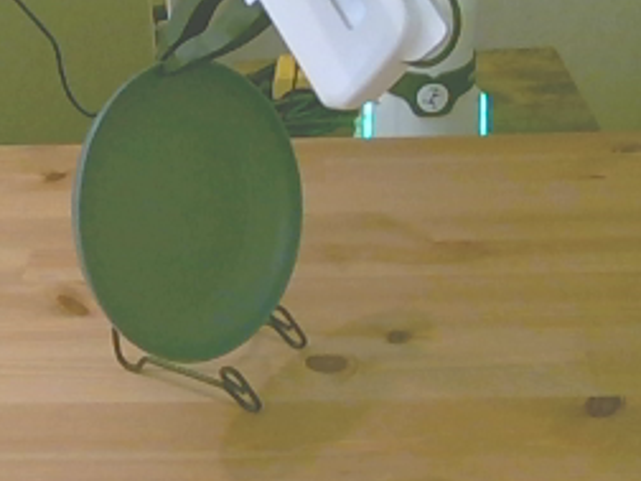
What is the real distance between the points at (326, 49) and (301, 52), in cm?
1.7
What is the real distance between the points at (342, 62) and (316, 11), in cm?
3.1
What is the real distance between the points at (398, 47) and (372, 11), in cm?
2.2
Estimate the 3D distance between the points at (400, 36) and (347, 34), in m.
0.031
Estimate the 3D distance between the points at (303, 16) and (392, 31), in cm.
5.6
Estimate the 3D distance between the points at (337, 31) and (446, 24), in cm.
5.8
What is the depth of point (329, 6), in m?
0.522
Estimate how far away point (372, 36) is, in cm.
50.8
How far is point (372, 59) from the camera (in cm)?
51.1
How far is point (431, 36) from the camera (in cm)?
50.5
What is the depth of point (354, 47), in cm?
51.6
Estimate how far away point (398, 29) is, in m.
0.499
